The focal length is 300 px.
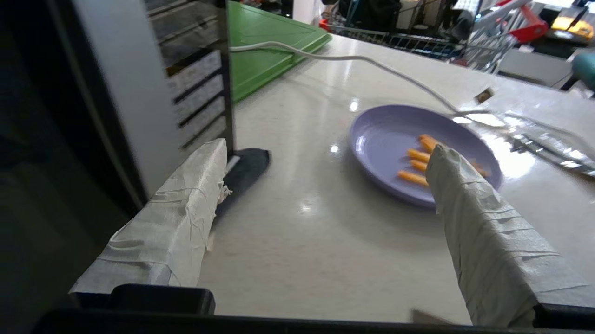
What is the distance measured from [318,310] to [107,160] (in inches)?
7.55

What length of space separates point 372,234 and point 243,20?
1.769ft

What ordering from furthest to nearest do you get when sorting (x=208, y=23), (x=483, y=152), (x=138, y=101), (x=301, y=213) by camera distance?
(x=483, y=152)
(x=301, y=213)
(x=208, y=23)
(x=138, y=101)

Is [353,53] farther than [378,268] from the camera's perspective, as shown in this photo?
Yes

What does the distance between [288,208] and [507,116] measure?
43.7 centimetres

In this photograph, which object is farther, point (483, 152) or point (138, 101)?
point (483, 152)

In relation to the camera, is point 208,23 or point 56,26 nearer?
point 56,26

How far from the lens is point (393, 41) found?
1.047 metres

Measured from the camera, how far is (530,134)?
474mm

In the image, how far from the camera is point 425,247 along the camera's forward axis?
1.000 ft

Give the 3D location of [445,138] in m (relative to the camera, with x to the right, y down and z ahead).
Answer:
(0.214, -0.044, 0.437)

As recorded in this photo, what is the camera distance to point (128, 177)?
6.44 inches

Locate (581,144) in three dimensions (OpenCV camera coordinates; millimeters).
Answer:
(451, -40, 474)

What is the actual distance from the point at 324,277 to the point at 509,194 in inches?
10.82

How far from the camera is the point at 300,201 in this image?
33.0 cm

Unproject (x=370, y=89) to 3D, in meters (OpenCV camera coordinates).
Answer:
(0.127, -0.139, 0.528)

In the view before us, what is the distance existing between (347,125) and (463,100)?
25.4 cm

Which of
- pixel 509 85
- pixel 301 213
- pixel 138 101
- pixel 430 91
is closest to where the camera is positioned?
pixel 138 101

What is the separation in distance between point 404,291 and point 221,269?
6.48 inches

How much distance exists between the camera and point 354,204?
1.103 feet

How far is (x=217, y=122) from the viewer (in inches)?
10.34

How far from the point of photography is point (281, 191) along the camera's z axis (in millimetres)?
338

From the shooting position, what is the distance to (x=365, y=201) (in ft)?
1.120
